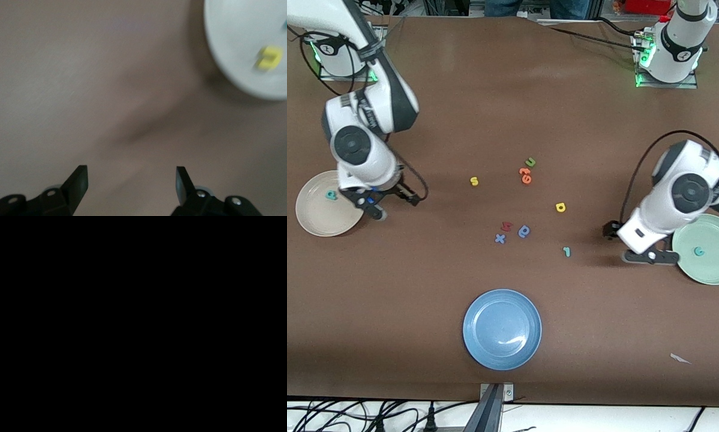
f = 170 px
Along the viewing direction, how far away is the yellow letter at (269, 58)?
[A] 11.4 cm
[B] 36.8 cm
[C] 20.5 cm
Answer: C
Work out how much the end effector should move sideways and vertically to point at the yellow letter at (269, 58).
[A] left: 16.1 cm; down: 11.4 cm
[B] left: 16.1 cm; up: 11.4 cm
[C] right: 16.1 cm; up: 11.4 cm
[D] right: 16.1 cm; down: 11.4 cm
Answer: C
